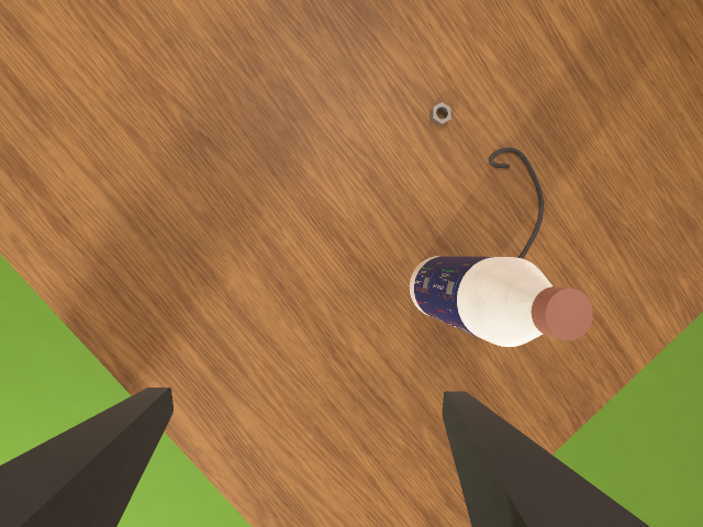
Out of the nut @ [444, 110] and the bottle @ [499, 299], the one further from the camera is the nut.
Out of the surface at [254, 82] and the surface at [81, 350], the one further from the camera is the surface at [81, 350].
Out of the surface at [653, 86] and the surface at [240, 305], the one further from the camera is the surface at [653, 86].
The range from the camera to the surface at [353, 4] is 40 cm.
